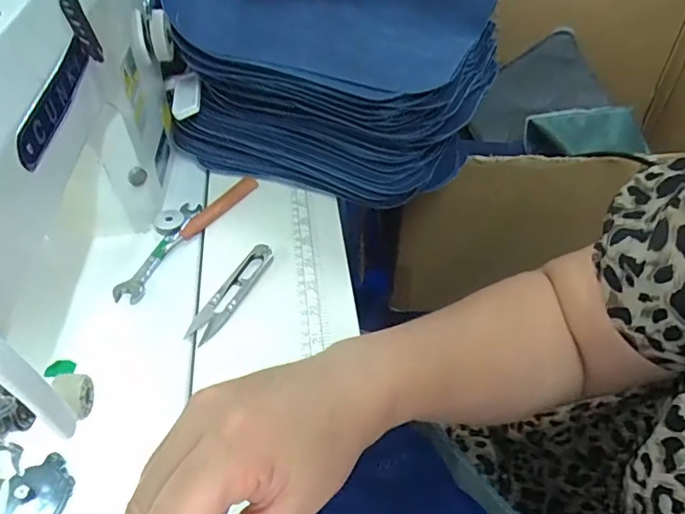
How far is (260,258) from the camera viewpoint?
440 millimetres

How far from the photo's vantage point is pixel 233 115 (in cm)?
51.9

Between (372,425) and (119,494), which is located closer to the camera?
(372,425)

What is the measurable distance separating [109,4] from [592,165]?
1.564 ft

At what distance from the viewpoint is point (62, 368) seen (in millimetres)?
364

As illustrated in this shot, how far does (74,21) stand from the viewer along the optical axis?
301mm

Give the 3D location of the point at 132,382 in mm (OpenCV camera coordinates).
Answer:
(-146, 87, 358)

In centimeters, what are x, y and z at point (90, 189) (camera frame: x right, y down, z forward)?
(-19.6, -5.3, 40.2)

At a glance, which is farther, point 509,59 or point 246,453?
point 509,59

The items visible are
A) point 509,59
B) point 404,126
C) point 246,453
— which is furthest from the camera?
point 509,59

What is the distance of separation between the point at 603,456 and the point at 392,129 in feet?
0.996

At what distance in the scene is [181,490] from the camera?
0.173 m

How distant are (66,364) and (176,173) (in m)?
0.231

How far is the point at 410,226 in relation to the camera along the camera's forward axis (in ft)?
2.042

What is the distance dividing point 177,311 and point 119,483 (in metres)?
0.133

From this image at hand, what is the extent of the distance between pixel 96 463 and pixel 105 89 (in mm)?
245

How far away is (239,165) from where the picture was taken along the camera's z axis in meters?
0.525

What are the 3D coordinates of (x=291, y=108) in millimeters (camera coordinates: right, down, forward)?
(-48, -141, 491)

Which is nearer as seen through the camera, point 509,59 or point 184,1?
point 184,1

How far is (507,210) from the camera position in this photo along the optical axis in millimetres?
596

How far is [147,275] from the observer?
0.423 meters

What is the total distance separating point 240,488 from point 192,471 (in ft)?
0.056

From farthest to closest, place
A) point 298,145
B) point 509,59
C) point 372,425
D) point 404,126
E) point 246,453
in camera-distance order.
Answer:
point 509,59
point 298,145
point 404,126
point 372,425
point 246,453
